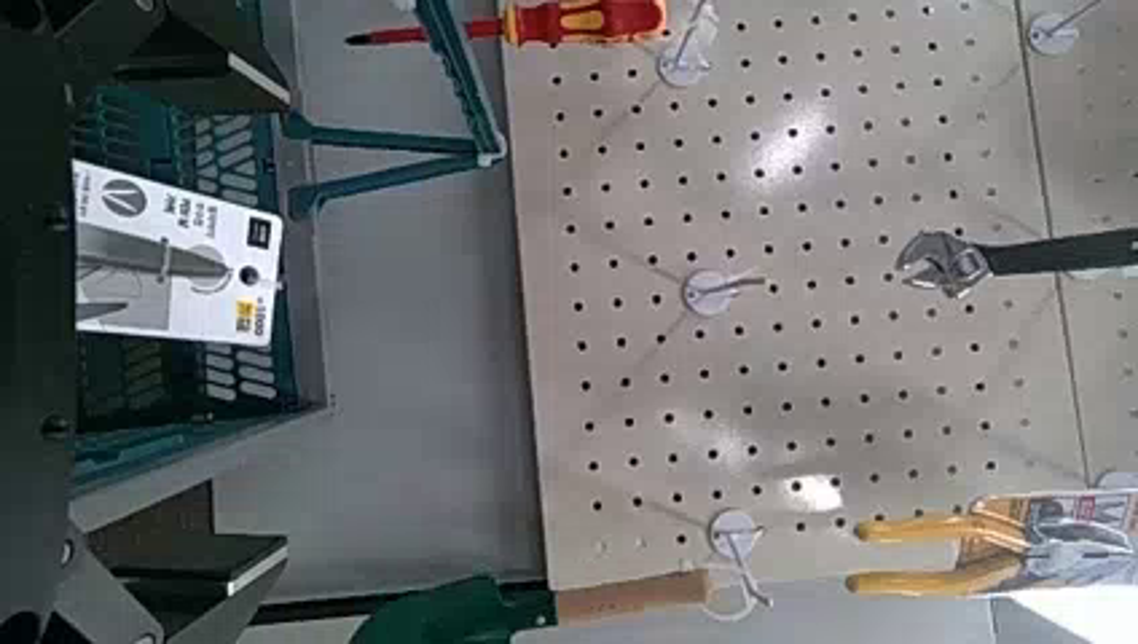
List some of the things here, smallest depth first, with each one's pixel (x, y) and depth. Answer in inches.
white packaged tool card: [154, 261]; 10.5 in
white pegboard hook: [734, 535]; 16.3 in
white pegboard hook: [707, 293]; 16.8 in
beige pegboard: [717, 315]; 16.8 in
beige pegboard: [1085, 97]; 17.2 in
white pegboard hook: [685, 63]; 17.2 in
white pegboard hook: [1056, 33]; 17.2 in

